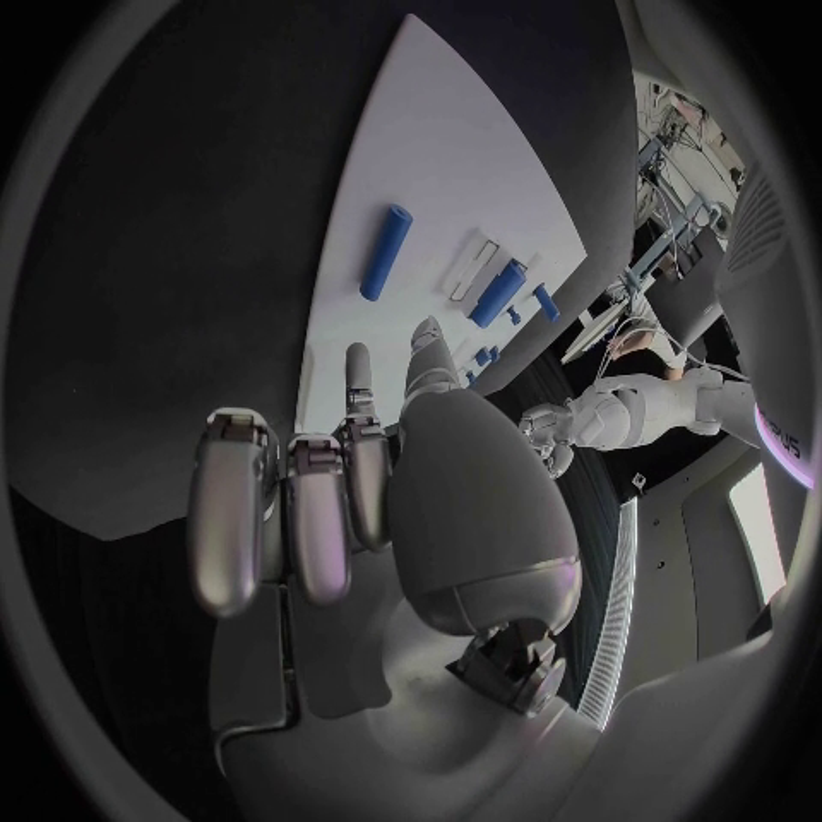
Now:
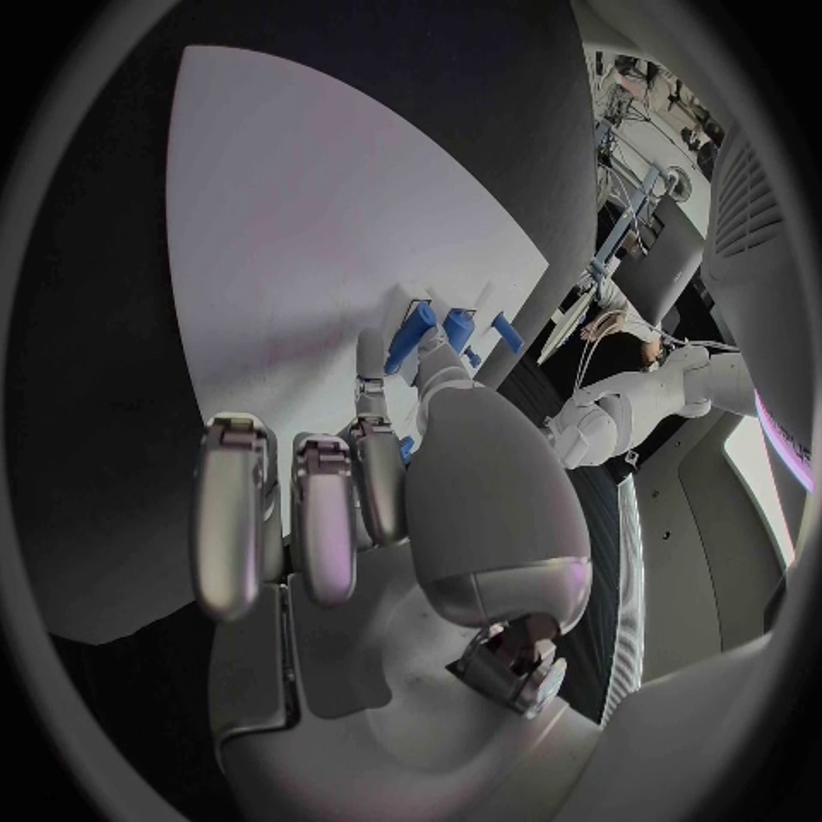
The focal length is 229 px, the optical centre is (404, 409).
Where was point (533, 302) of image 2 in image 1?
[569, 288]
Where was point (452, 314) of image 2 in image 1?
[512, 263]
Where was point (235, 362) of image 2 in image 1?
[363, 237]
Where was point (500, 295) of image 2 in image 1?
[545, 267]
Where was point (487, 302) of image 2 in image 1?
[536, 267]
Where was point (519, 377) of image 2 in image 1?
[540, 372]
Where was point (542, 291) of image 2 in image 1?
[578, 280]
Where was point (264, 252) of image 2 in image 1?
[412, 165]
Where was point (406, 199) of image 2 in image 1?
[499, 166]
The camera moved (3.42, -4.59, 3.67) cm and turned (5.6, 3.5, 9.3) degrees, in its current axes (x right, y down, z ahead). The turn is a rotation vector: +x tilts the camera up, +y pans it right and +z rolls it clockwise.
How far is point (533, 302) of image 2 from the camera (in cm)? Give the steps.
Same point in image 1: (569, 288)
Lens distortion: too large to triangulate
Estimated depth ~ 36.3 cm
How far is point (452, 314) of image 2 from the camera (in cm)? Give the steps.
Same point in image 1: (512, 263)
Lens distortion: too large to triangulate
Estimated depth ~ 15.3 cm
